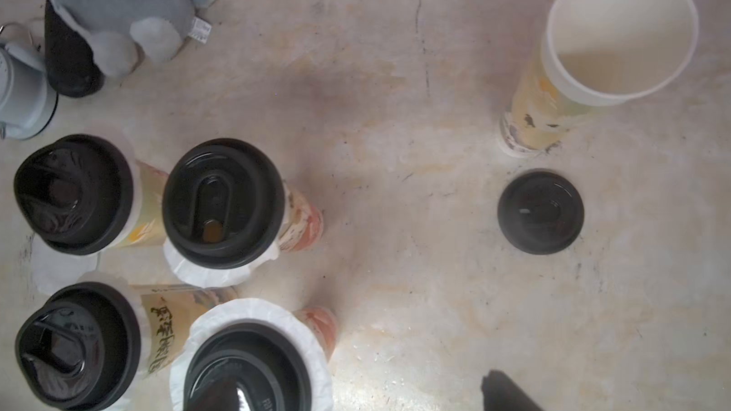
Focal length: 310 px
1. How far from the camera would you say the white alarm clock @ (3, 95) is? Reply in plain English.
About 42.2cm.
2. Looking at the picture, what's the actual width of the black lid @ (224, 185)? Reply in plain English.
Close to 8.3cm.
3. Give the depth of the black lid @ (224, 185) relative to the camera. Reply in plain English.
I'd estimate 21.3cm.
4. Please report the distance between the lens and the cup @ (620, 36). Reply in plain English.
Roughly 20.7cm.
5. Can you measure the white alarm clock @ (3, 95) to the black lid @ (224, 185)? Reply in plain English.
Looks like 47.2cm.
